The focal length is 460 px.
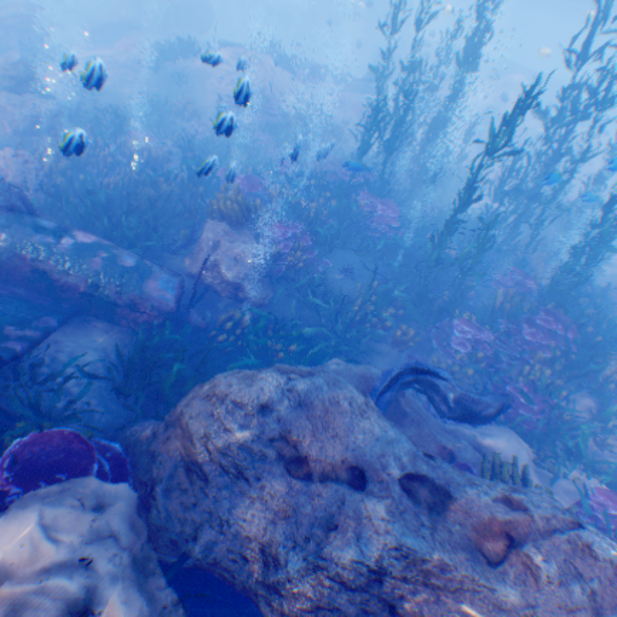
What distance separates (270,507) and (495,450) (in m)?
4.52

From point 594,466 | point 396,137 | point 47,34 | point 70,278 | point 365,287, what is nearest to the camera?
point 70,278

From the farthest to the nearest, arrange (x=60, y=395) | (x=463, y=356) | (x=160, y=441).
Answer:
1. (x=463, y=356)
2. (x=60, y=395)
3. (x=160, y=441)

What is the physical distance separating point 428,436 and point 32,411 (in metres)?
6.29

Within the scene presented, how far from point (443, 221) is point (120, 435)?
13341 mm

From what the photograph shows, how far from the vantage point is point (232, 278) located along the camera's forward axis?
10.2m

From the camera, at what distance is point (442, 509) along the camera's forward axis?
5.47 metres

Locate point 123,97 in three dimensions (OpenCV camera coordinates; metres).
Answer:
(-8.32, -9.48, 19.40)

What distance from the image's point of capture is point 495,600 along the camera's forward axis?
15.9 ft

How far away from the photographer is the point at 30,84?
1505cm

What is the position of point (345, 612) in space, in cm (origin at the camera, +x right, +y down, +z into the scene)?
(36, 308, 496)

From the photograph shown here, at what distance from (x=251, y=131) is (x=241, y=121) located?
2.23 feet

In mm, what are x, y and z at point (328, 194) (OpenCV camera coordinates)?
(601, -3619, 14069)

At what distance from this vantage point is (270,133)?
20.5 meters

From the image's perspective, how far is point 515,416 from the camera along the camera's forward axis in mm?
9782

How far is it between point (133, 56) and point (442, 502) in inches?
933

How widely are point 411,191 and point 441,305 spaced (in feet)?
18.8

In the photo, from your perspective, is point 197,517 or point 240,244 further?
point 240,244

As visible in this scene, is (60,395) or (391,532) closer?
(391,532)

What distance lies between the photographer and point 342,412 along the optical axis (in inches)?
239

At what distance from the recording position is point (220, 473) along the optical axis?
561 cm

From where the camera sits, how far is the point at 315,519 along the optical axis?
5.34m
